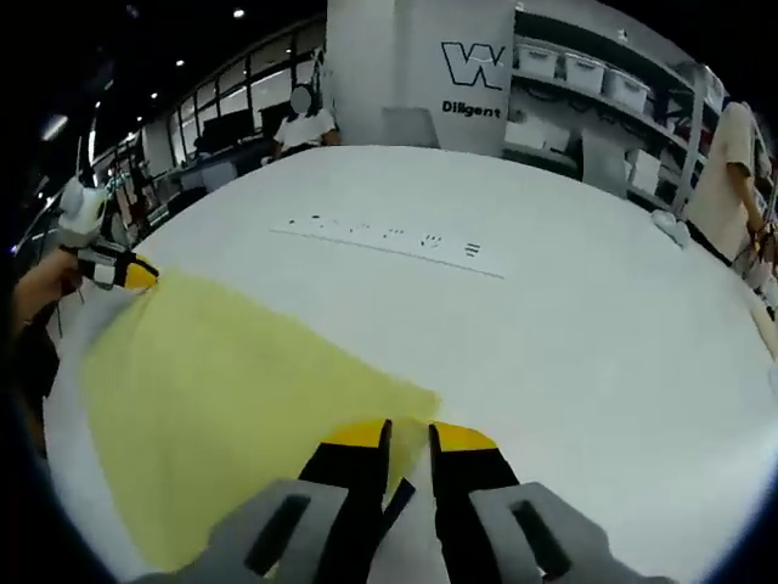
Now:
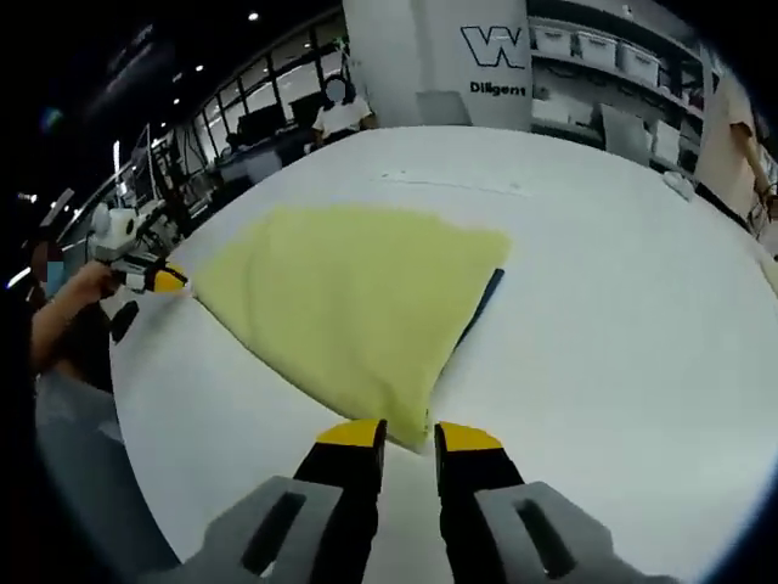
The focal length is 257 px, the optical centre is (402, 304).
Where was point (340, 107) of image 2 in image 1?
[303, 120]
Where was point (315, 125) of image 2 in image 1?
[276, 137]
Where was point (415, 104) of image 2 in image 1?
[381, 119]
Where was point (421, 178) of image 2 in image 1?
[338, 227]
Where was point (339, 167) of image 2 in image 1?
[258, 199]
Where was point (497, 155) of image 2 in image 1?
[457, 189]
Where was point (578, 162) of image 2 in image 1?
[561, 201]
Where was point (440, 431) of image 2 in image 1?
on the gripper
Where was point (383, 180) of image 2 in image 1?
[289, 228]
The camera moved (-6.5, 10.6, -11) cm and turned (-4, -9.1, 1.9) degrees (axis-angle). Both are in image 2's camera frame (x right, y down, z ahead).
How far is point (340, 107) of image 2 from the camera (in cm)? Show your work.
Match in image 1: (303, 120)
Lens distortion: too large to triangulate
Depth ≈ 163.9 cm
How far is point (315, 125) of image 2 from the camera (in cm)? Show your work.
Match in image 1: (276, 137)
Lens distortion: too large to triangulate
Depth ≈ 175.8 cm
